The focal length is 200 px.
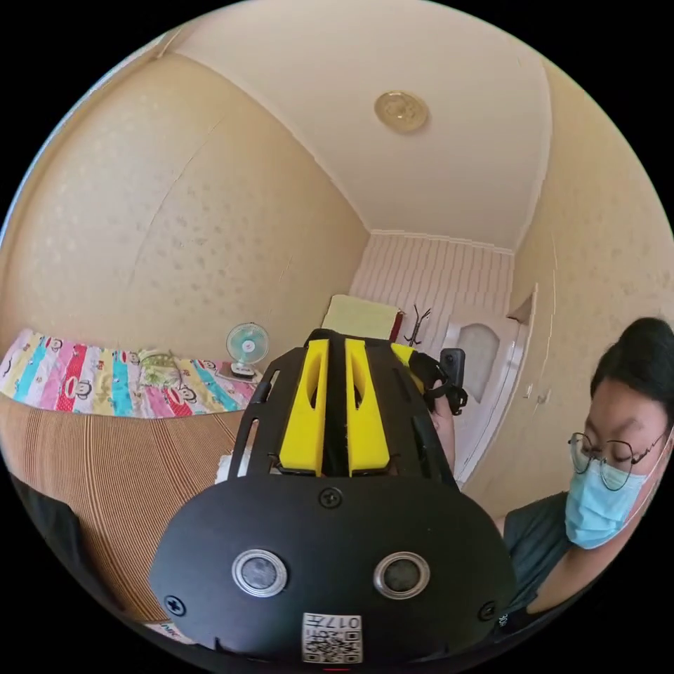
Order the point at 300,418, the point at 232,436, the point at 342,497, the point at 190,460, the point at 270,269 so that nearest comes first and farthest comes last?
the point at 342,497 < the point at 300,418 < the point at 190,460 < the point at 232,436 < the point at 270,269

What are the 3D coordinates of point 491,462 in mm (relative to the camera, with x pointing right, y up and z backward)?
(1046, -815, -990)

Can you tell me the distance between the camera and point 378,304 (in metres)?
2.363

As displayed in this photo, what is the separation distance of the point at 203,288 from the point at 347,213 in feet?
6.694

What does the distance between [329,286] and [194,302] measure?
1673 millimetres

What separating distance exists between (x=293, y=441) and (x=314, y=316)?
2.521 m

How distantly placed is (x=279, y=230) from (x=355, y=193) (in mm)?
1195

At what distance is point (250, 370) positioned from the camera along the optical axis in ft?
5.419

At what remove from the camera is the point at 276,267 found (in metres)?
1.840

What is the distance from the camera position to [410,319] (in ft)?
8.106

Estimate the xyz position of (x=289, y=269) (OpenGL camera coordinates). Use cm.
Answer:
(-54.5, 79.0, -197.5)

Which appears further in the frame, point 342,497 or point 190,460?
point 190,460

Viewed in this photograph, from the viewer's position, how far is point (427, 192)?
167.7 cm

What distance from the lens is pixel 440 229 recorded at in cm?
226.3

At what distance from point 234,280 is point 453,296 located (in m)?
2.493

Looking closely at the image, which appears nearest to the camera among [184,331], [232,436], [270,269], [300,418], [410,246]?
[300,418]

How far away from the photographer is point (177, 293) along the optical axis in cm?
117.4

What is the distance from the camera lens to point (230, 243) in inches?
54.31

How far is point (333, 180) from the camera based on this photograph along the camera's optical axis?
6.323ft

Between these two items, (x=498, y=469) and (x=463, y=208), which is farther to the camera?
(x=463, y=208)

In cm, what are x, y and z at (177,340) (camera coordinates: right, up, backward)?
(-130.4, 3.7, -127.1)

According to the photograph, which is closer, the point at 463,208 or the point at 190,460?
the point at 190,460

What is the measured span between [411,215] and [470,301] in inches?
53.46
